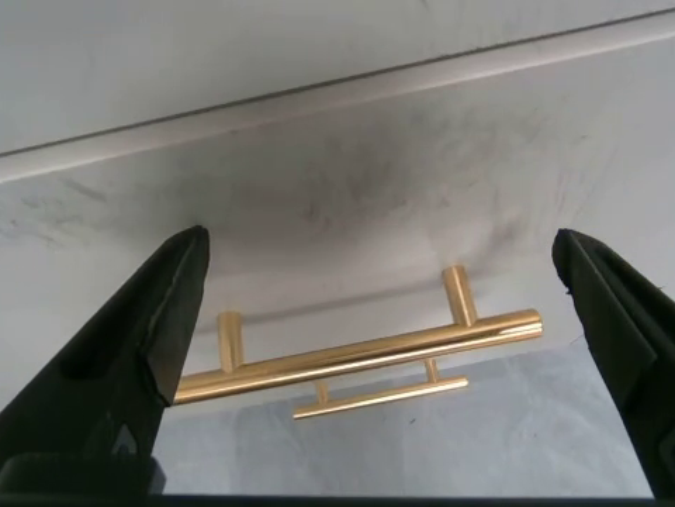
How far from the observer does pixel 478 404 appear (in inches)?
22.48

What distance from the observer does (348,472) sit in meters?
0.582

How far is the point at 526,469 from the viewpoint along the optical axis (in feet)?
1.765

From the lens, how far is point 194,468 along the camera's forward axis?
0.580 m

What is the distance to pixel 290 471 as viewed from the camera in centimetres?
59.2

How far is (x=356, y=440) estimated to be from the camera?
1.941 ft

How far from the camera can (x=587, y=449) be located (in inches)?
21.02
